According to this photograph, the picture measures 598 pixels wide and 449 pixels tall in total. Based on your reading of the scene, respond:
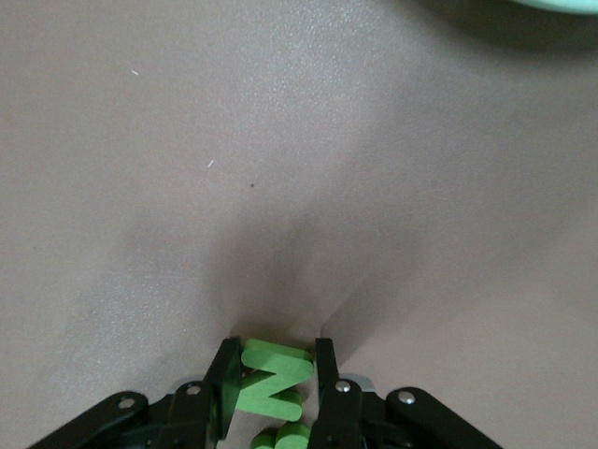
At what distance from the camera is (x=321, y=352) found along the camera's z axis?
143mm

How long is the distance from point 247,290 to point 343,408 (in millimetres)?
68

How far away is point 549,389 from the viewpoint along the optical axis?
0.555 ft

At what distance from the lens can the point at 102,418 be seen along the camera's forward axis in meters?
0.101

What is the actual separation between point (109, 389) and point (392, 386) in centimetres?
12.9

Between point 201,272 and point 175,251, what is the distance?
0.047 ft

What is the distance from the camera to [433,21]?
14.3 cm

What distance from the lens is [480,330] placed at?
164 millimetres

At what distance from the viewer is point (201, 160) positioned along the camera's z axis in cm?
14.9

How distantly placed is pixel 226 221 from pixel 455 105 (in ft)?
0.350

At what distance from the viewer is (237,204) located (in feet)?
0.498

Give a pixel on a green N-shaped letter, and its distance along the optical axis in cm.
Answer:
(271,378), 15.5 cm

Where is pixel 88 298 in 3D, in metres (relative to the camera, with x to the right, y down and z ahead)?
(-0.092, 0.031, 0.155)

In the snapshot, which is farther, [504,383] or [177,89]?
[504,383]

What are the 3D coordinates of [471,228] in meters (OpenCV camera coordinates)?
(0.074, 0.001, 0.157)

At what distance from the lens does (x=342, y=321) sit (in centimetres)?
16.1

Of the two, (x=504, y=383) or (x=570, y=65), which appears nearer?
(x=570, y=65)
